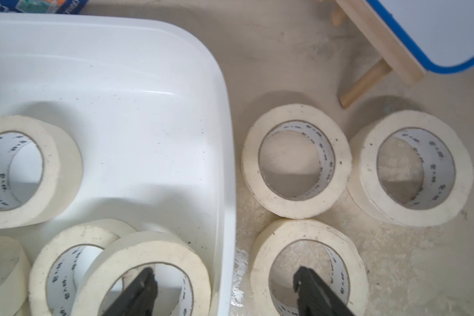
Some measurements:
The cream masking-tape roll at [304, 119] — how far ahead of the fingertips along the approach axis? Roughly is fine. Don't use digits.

Seventeen centimetres

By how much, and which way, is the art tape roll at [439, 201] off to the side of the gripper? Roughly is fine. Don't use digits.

Right twenty-two centimetres

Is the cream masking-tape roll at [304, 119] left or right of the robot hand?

Right

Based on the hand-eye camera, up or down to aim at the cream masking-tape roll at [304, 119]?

Up

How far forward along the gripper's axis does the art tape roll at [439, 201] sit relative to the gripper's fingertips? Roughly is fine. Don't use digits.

Twelve centimetres

